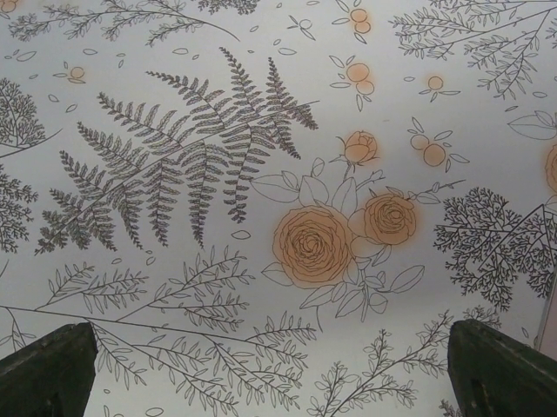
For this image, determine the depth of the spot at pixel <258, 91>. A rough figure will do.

Around 8 inches.

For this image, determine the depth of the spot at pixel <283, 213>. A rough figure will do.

Around 7 inches.

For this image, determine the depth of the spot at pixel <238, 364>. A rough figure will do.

Around 7 inches.

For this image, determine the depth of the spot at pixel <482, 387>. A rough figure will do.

Around 3 inches.

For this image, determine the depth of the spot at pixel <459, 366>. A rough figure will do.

Around 4 inches.

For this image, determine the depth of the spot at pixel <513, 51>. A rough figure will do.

Around 8 inches.

